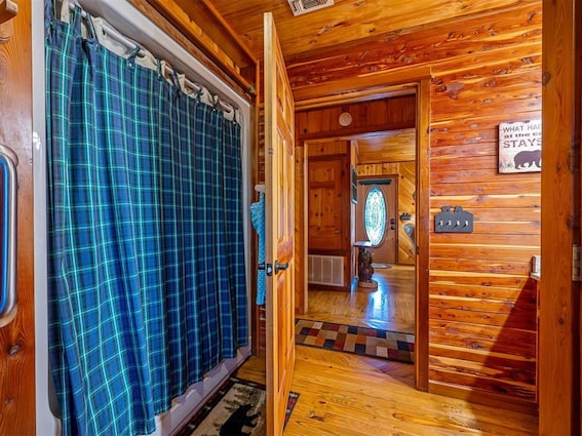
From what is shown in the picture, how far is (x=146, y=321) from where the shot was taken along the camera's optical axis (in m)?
1.19

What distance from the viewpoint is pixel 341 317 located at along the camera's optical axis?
9.74ft

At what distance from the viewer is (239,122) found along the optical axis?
80.8 inches

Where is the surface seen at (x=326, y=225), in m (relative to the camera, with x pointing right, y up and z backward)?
(0.56, -0.12, -4.10)

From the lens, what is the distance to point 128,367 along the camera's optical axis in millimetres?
1113

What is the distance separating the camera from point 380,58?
6.18 ft

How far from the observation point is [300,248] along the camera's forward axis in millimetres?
3066

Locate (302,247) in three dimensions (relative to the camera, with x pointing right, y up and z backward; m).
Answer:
(0.13, -0.36, -3.07)

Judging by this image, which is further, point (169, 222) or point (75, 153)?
point (169, 222)

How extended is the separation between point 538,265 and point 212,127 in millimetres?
2202

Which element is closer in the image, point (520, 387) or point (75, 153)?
point (75, 153)

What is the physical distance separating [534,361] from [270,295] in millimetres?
1713

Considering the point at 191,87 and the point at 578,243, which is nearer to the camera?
the point at 578,243

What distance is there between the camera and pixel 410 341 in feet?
8.01

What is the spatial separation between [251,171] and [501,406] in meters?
2.33

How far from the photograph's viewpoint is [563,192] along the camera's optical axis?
68cm

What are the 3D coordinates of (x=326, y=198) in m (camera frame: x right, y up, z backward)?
(0.56, 0.31, -4.10)

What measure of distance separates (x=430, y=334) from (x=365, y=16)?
7.16ft

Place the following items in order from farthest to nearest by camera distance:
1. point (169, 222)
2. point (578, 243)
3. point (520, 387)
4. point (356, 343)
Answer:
1. point (356, 343)
2. point (520, 387)
3. point (169, 222)
4. point (578, 243)

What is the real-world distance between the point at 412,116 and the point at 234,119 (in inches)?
78.2

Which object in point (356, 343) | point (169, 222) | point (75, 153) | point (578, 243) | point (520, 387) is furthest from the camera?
point (356, 343)

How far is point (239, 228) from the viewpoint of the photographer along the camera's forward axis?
1.96 m

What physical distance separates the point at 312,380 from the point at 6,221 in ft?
6.32
